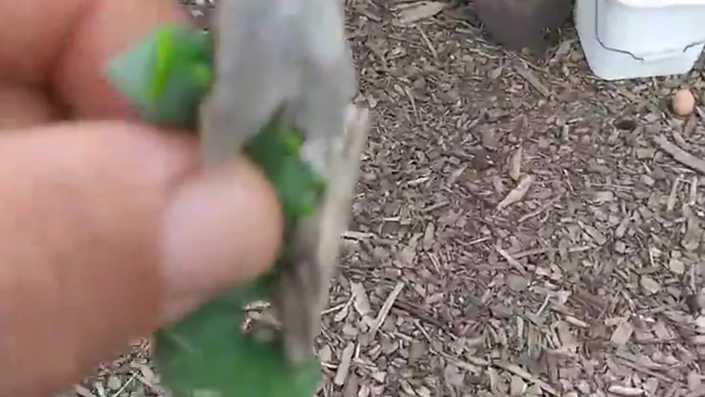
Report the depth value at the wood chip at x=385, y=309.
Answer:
1.74 m.
